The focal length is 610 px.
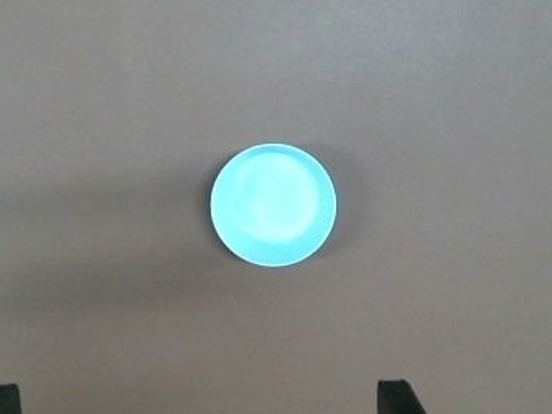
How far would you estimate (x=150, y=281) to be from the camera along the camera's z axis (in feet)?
2.110

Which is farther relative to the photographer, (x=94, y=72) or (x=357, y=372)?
(x=357, y=372)

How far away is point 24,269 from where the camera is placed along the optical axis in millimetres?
639

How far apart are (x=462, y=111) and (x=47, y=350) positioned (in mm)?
506

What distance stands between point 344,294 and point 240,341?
0.402ft

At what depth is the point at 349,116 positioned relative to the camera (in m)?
0.609

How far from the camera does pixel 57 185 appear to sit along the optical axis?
0.622m

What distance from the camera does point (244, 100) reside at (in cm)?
60.6

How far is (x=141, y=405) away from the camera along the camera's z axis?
67.0 cm

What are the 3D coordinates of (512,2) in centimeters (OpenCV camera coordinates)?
(22.8, -19.9, 58.8)

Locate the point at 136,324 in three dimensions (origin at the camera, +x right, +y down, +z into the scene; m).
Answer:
(-0.151, 0.126, 0.652)

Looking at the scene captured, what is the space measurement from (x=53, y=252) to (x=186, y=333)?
0.547 ft

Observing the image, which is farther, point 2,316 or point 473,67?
point 2,316

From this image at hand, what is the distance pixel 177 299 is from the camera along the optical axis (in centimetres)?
64.7

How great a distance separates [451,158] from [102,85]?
361 millimetres

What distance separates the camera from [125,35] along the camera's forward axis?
592 mm

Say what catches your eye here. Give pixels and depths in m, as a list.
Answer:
- blue bowl (274, 207): 0.619 m
